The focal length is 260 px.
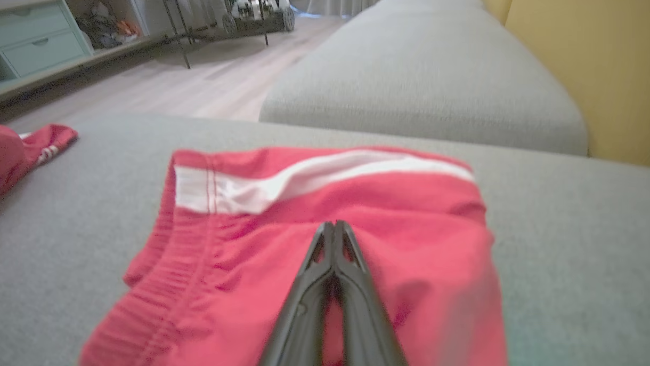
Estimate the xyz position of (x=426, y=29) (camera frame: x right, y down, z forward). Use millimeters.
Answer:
(263, -394, 673)

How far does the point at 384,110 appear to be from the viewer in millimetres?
412

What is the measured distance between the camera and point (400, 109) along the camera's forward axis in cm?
40.5

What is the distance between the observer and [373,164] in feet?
0.429

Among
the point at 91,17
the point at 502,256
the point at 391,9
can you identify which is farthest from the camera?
the point at 91,17

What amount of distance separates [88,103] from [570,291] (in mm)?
1955

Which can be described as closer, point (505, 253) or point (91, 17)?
point (505, 253)

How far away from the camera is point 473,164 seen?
0.714 ft

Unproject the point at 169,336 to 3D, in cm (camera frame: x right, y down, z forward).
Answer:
(-5.7, 5.7, 9.6)

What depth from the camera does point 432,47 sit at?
545 millimetres

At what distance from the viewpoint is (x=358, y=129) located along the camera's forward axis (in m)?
0.431

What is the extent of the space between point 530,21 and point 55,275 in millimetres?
1063

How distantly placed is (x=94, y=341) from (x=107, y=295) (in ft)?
0.209

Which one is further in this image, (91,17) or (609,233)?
(91,17)

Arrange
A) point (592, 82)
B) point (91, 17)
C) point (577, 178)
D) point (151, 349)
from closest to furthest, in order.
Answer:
point (151, 349) → point (577, 178) → point (592, 82) → point (91, 17)

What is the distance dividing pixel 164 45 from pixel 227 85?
4.657 feet

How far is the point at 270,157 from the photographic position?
14.1 cm

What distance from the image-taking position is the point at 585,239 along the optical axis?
0.490ft

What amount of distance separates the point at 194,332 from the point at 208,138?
8.92 inches

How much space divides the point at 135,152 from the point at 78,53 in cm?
189.1

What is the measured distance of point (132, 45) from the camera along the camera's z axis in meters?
1.791

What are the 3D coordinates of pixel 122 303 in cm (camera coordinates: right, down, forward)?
(-7.9, 4.7, 10.1)

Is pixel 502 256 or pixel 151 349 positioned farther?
pixel 502 256
